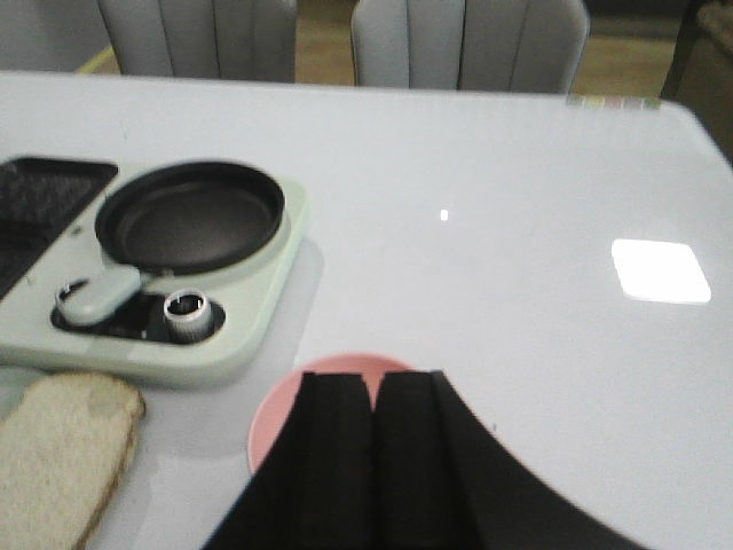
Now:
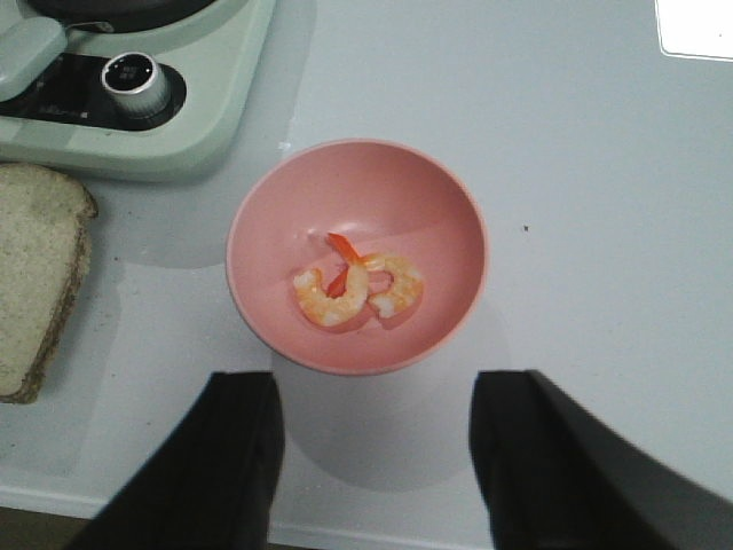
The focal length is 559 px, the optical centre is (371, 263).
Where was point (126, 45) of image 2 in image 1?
[183, 284]
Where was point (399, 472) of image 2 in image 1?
out of view
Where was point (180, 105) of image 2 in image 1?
[219, 328]
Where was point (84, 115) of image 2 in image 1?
[143, 335]
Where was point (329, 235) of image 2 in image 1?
hidden
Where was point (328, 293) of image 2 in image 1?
hidden
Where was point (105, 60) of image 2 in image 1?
[166, 295]
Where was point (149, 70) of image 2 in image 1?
[200, 303]
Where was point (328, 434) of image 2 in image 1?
out of view
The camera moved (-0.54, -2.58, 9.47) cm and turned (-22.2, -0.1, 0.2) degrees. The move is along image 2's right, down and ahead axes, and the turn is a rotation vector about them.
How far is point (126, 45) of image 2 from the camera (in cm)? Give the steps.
Same point in image 1: (183, 284)
Lens distortion: small
Corrected for the turn = (183, 284) rotated by (22.2, 0.1, -0.2) degrees = (172, 60)
Shift in x = 172 - 126 = 46 px
Pixels from centre = 172 - 371 = -199 px
Depth = (focal length * move right - pixels from centre * move ahead) / shift = (559 * (-0.54) - (-199) * 9.47) / 46 = (-301.86 - (-1884.53)) / 46 = 1582.67 / 46 = 34.4 cm
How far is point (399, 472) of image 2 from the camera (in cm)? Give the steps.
Same point in image 1: out of view, so can't triangulate
Estimated depth ≈ 29.4 cm
